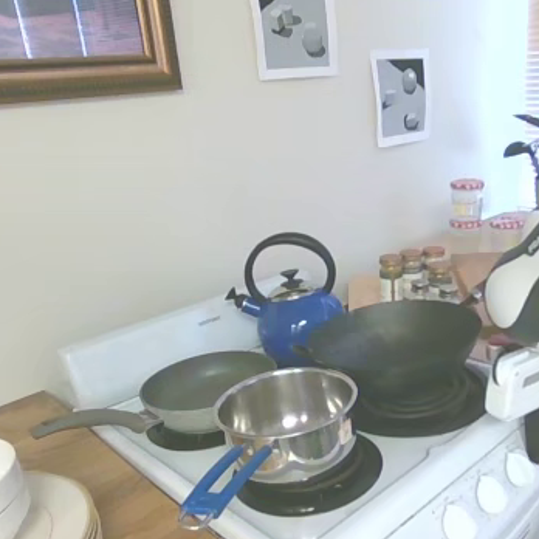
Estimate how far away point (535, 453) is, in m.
0.83
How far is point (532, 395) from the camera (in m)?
0.76
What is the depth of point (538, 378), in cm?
76.5
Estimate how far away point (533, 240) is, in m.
0.59
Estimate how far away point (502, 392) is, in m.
0.73
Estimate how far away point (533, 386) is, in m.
0.76
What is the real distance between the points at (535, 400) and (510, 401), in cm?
5.0
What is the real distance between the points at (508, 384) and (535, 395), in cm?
5.9
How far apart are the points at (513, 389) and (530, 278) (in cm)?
18.7
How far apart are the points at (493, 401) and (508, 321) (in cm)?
15.5
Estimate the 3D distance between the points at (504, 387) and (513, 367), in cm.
2.7
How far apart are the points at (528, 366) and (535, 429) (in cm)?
11.7
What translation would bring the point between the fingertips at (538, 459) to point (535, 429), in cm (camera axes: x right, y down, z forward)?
-1.4, -4.6, -3.0
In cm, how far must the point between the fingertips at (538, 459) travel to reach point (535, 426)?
6.2
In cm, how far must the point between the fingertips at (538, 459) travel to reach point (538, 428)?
6.2
